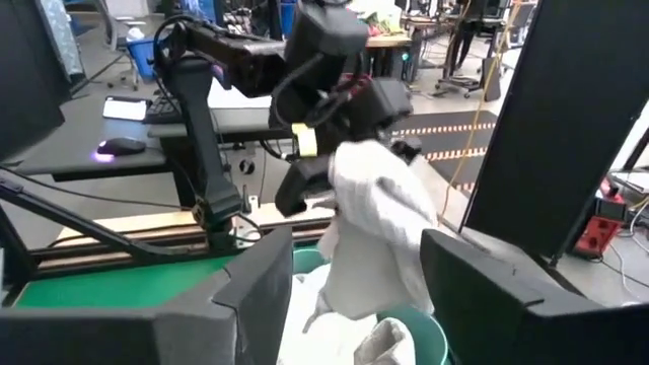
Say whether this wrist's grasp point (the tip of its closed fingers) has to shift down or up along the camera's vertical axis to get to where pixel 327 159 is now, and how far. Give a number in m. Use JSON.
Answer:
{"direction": "up", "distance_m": 0.038}

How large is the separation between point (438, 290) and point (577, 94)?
1.885 meters

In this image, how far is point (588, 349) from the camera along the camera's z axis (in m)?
0.046

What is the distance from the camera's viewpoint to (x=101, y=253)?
26.98 inches

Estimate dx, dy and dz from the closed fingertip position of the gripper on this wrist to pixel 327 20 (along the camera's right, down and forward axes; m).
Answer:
(-0.012, -0.162, 0.177)

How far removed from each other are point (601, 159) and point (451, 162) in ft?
4.776

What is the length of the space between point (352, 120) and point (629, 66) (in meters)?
1.723

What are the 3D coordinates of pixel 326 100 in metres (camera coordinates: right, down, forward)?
(-0.002, -0.081, 0.317)

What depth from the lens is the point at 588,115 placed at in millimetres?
1528

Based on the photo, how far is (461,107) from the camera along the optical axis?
4.379 m

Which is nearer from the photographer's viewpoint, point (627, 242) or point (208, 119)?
point (208, 119)

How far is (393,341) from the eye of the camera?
421 millimetres

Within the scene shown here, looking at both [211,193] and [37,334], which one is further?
[211,193]

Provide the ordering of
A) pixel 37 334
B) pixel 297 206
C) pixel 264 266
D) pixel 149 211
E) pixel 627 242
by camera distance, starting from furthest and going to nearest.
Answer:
pixel 627 242
pixel 149 211
pixel 297 206
pixel 264 266
pixel 37 334

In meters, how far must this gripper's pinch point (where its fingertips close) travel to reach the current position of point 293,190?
0.154

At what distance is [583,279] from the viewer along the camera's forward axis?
1.782 meters

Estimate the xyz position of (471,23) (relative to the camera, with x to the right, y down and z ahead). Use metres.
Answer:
(2.106, -2.374, 4.809)

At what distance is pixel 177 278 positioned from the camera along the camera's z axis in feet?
2.157

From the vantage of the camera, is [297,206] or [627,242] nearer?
[297,206]

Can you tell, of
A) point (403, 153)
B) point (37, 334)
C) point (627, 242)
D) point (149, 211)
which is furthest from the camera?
point (627, 242)

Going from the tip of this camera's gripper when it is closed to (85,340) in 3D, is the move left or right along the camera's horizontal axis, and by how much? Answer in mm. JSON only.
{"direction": "left", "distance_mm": 37}

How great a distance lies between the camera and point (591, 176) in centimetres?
161.0

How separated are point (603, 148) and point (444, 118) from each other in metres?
2.549

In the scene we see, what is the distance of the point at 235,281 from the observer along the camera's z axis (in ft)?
0.222

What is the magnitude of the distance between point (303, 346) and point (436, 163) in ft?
9.159

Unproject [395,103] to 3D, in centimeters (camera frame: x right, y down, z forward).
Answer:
(5.9, -7.1, 28.8)

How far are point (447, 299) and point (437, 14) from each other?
17.830 ft
